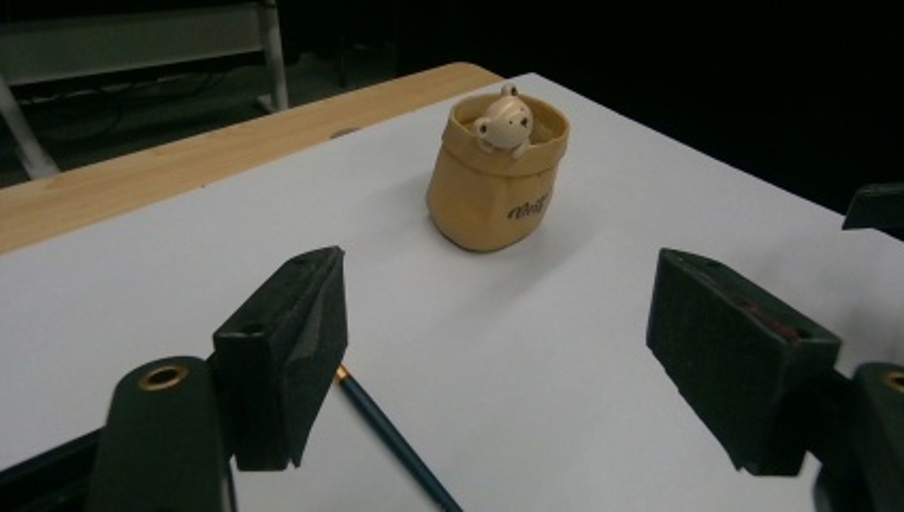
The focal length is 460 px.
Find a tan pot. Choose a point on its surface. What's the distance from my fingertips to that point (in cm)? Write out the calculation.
Where the fingertips would meet: at (494, 282), depth ≈ 11.2 cm
Tan pot: at (491, 186), depth ≈ 26.9 cm
Ahead = object depth − fingertip depth = 26.9 − 11.2 = 15.7 cm
Right of the fingertips ≈ 1.3 cm
Down from the fingertips ≈ -4.6 cm
Distance = √(ahead² + right² + down²) = √(15.7² + 1.3² + (-4.6)²) = 16.4 cm
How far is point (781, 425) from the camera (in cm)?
6.8
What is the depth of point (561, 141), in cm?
27.3
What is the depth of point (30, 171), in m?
1.30
